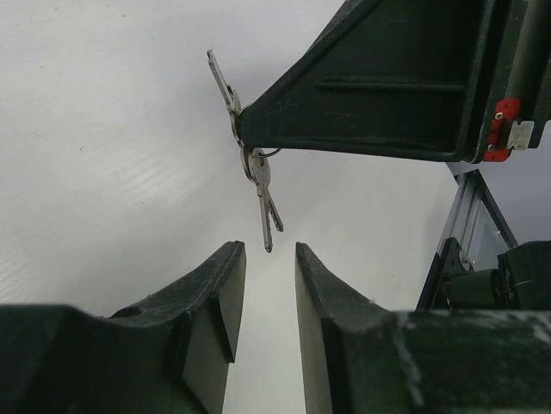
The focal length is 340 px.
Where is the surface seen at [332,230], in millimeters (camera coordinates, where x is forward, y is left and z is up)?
(326, -52, -20)

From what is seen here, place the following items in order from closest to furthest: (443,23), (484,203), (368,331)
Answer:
(368,331)
(443,23)
(484,203)

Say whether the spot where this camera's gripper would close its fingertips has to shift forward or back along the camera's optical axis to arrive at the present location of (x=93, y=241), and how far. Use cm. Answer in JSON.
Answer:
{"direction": "forward", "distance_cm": 3.9}

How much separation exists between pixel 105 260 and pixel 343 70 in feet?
0.526

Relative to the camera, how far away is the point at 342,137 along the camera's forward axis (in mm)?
128

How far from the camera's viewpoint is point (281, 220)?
11.23 inches

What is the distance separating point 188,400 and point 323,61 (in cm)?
11.2

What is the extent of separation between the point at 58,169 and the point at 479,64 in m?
0.205

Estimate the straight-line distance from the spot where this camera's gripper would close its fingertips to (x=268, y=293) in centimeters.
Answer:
11.6

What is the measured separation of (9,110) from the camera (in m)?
0.180

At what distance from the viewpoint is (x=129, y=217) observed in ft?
0.673

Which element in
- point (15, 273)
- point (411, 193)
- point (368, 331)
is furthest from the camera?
point (411, 193)

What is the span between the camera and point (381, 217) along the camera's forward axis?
0.388m

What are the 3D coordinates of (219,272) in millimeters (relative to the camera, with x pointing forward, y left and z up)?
(104, 19, -19)

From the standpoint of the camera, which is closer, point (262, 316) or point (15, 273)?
point (15, 273)

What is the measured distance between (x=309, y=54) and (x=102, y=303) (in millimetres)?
163

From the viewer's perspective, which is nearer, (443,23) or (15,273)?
(443,23)

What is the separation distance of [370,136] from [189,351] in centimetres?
9.6

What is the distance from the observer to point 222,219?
0.248m

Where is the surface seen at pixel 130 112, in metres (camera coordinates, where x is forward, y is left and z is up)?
(0.226, 0.100, 0.066)

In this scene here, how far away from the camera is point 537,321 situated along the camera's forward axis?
0.033m

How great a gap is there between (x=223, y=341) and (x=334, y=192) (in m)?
0.258

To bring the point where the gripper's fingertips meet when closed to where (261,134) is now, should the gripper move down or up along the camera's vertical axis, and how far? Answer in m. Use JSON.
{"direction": "up", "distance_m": 0.046}

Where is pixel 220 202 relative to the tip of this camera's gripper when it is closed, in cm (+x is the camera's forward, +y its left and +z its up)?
(10.3, 3.9, 2.2)

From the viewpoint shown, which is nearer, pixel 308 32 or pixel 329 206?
pixel 329 206

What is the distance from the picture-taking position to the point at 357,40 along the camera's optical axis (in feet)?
0.379

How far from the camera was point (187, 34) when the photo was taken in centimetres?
28.0
